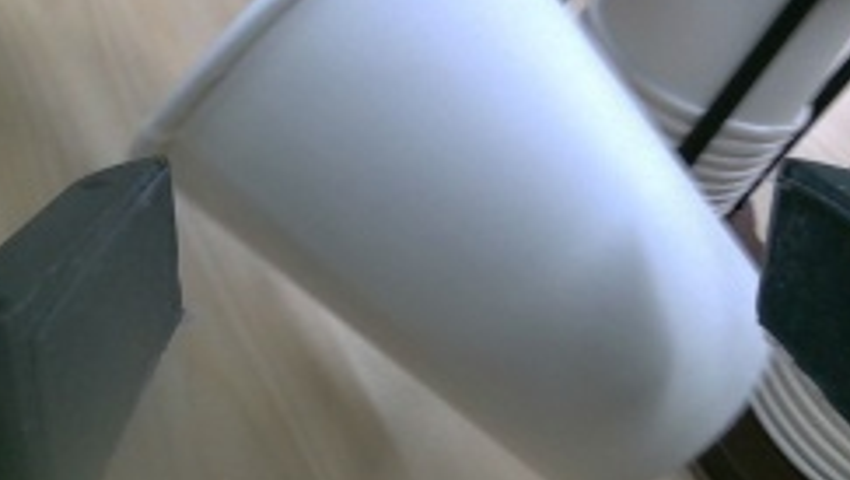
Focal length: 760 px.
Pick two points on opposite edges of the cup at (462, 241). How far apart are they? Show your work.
Physical span: about 5.4 cm
Edge pixels: (368, 336), (618, 86)
Apparent span = sqrt((618 - 368)^2 + (336 - 86)^2) = 354 px
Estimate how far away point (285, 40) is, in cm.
8.3
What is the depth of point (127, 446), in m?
0.165
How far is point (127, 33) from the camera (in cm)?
26.1
